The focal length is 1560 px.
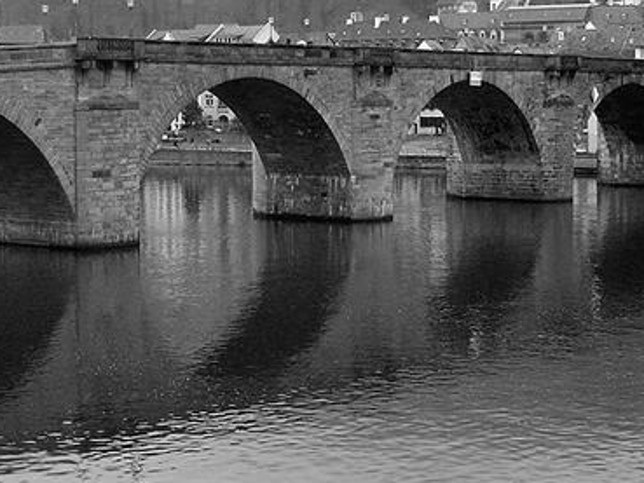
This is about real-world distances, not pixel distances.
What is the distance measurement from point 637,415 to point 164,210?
38793 mm

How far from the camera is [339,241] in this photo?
50.6 meters

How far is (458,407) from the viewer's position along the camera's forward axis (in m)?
27.3

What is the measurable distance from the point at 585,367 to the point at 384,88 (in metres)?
25.6

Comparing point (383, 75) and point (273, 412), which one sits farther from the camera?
point (383, 75)

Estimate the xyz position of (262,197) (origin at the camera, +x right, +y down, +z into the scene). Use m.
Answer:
(-2.18, -1.61, 57.64)

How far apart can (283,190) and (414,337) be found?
2327cm

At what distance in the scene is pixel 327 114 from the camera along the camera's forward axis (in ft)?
174

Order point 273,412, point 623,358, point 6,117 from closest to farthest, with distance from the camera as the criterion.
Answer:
point 273,412 → point 623,358 → point 6,117

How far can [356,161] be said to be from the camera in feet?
181

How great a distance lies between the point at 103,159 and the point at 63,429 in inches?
786

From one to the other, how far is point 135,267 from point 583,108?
97.2ft

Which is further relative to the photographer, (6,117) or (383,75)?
(383,75)

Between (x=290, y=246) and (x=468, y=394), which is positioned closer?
(x=468, y=394)

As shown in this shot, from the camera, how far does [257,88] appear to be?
169 feet

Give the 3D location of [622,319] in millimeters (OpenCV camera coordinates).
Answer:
(6889, 1798, 36758)

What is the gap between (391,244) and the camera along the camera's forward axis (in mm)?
50388

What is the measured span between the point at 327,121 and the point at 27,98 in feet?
45.2

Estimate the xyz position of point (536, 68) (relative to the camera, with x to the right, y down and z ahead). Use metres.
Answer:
(8.58, -6.93, 63.34)

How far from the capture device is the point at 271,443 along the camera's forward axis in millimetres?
24605

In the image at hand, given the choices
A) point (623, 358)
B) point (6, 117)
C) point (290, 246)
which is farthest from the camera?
point (290, 246)

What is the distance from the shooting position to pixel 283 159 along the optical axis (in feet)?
186

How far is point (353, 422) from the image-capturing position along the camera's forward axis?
26.1 meters
